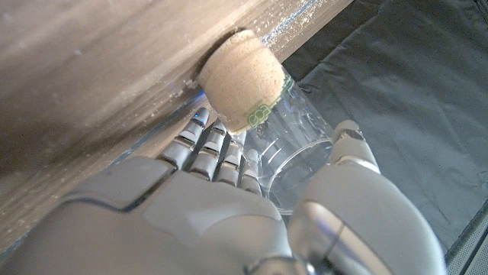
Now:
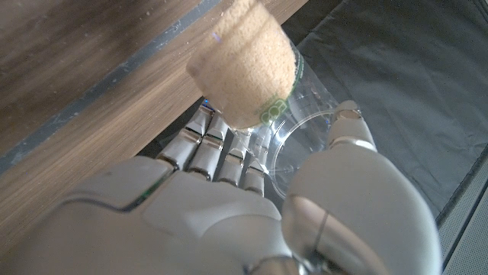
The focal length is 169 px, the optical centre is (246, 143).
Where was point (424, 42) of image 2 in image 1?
[438, 74]
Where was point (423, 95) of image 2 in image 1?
[435, 128]
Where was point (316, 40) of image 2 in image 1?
[325, 70]
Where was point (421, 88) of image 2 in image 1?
[433, 121]
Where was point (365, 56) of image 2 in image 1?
[376, 88]
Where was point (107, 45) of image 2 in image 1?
[112, 146]
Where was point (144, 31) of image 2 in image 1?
[150, 122]
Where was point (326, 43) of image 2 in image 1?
[336, 74]
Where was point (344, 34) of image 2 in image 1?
[354, 65]
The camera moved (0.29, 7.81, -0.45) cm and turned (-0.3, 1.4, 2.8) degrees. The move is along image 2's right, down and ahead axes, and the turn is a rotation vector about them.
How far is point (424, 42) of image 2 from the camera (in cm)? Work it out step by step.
Same point in image 1: (438, 74)
Lens distortion: small, but non-square pixels can throw off triangulation
Depth by eye: about 61.9 cm
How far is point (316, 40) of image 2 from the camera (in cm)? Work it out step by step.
Same point in image 1: (325, 70)
Lens distortion: small, but non-square pixels can throw off triangulation
Depth by eye: about 52.8 cm
